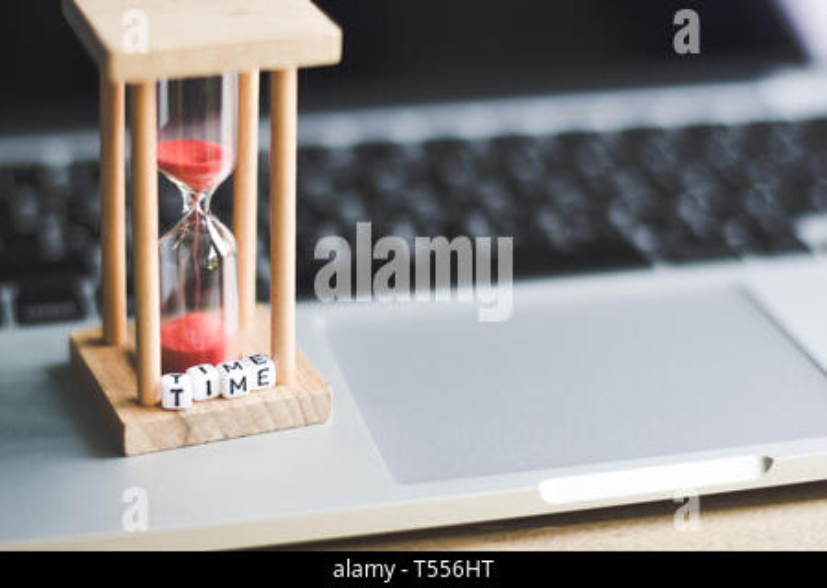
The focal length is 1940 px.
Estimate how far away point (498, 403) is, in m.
0.439
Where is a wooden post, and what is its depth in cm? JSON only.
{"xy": [146, 239], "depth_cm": 41.0}
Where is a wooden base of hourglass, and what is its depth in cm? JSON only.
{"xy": [203, 416], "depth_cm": 42.0}
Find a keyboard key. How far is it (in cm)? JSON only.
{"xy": [48, 302], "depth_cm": 47.2}
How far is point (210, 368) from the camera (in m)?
0.428
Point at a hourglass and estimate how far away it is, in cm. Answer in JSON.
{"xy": [197, 225], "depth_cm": 43.4}
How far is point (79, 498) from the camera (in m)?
0.398
